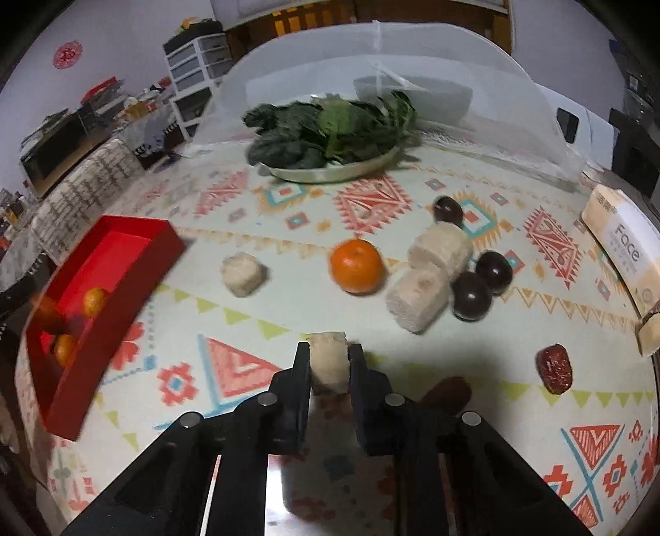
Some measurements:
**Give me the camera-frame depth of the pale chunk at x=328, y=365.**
Depth: 10.5 centimetres.

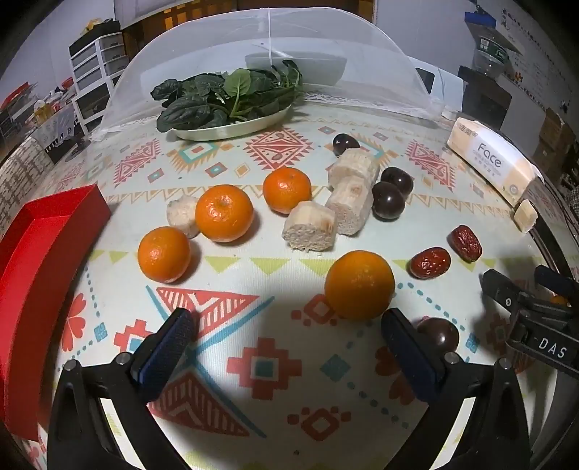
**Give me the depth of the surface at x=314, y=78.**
Depth: 27.0 centimetres.

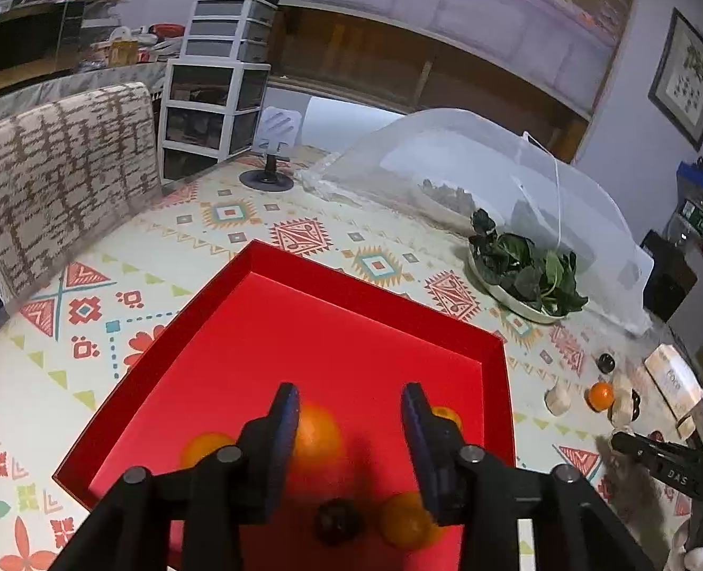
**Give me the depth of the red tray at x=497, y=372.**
Depth: 23.9 centimetres.

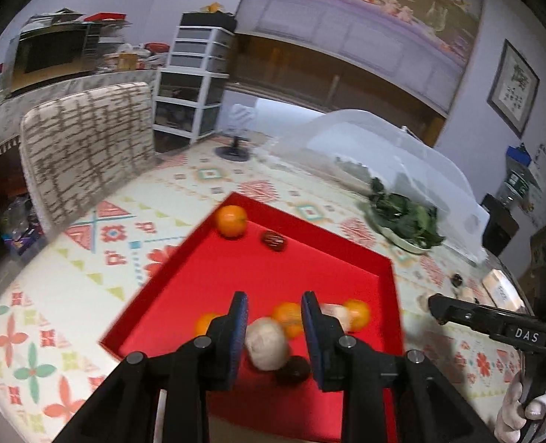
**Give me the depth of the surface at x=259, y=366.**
Depth: 13.1 centimetres.

